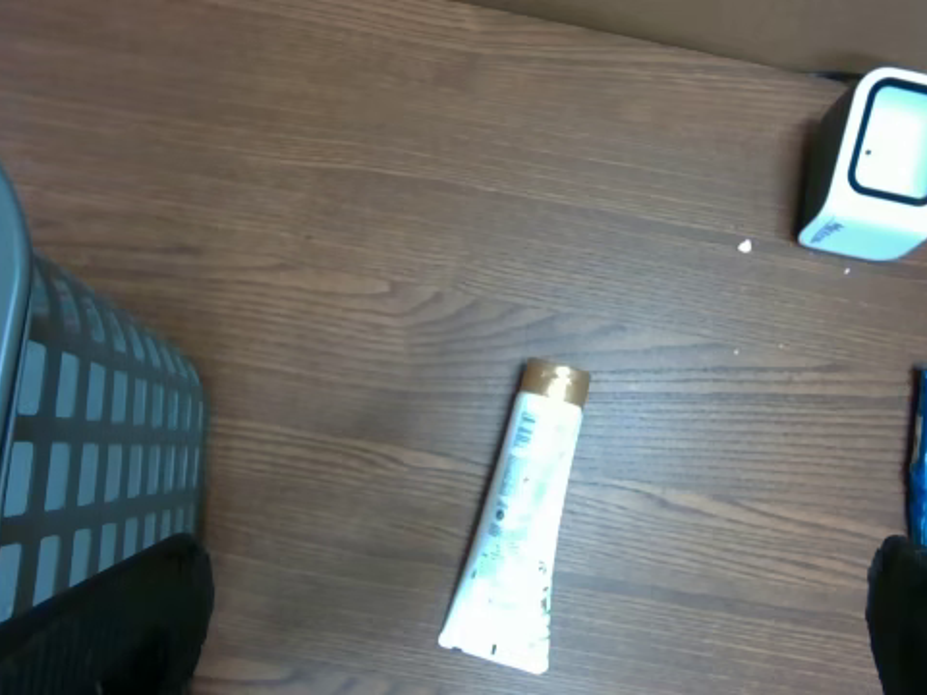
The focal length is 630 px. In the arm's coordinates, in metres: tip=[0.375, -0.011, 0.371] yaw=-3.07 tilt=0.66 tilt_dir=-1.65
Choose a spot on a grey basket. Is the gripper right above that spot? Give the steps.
Grey basket: pixel (56, 398)
Spot straight below the gripper: (469, 491)
Error right in the image: about -0.165 m
Error up in the image: about 0.041 m
Image right, in the arm's axes = (cos(yaw), sin(yaw)) = (cos(-3.07), sin(-3.07)) = (-0.997, -0.072)
Image up, in the arm's axes = (-sin(yaw), cos(yaw)) = (0.072, -0.997)
Move = error right * image right + error up * image up = -0.165 * (-0.997, -0.072) + 0.041 * (0.072, -0.997) = (0.167, -0.029) m
Target = tip + move = (0.375, -0.011) + (0.167, -0.029) = (0.542, -0.040) m
Distance to move = sqrt(0.167^2 + (-0.029)^2) = 0.169 m
Lined up (within 0.02 m)? 0.169 >= 0.02, so no
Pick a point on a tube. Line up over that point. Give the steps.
Tube: pixel (495, 628)
Spot straight below the gripper: (469, 491)
Error right in the image: about 0.019 m
Error up in the image: about -0.093 m
Image right, in the arm's axes = (cos(yaw), sin(yaw)) = (cos(-3.07), sin(-3.07)) = (-0.997, -0.072)
Image up, in the arm's axes = (-sin(yaw), cos(yaw)) = (0.072, -0.997)
Move = error right * image right + error up * image up = 0.019 * (-0.997, -0.072) + (-0.093) * (0.072, -0.997) = (-0.026, 0.091) m
Target = tip + move = (0.375, -0.011) + (-0.026, 0.091) = (0.349, 0.080) m
Distance to move = sqrt((-0.026)^2 + 0.091^2) = 0.095 m
Already lined up (within 0.02 m)? 0.095 >= 0.02, so no
